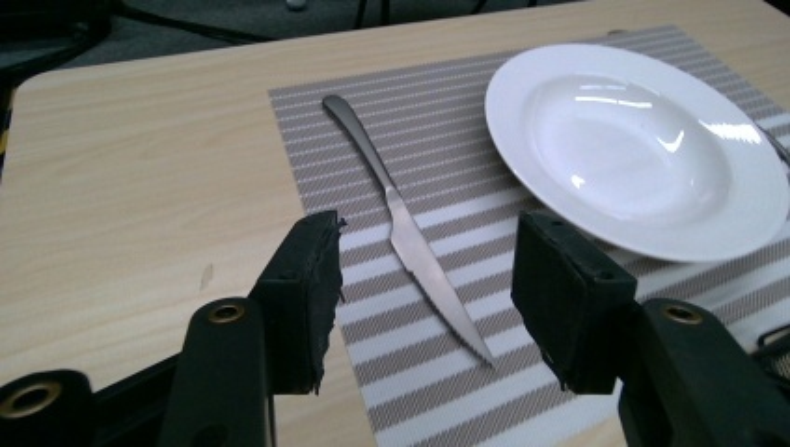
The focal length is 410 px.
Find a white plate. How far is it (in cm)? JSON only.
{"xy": [626, 144], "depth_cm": 32.0}
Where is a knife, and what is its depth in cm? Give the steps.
Location: (410, 244)
Edges: (389, 241), (415, 227)
Size in the image = sqrt((415 - 389)^2 + (241 - 227)^2) = 30 px
Physical size: about 2.0 cm
Distance = focal length * physical size / size in the image = 410 * 2.0 / 30 = 27.3 cm
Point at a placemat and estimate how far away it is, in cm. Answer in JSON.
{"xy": [442, 401], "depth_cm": 20.8}
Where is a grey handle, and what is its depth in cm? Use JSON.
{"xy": [336, 105], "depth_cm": 31.4}
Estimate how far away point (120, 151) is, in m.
0.28
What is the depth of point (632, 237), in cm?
23.7
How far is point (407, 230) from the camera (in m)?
0.26
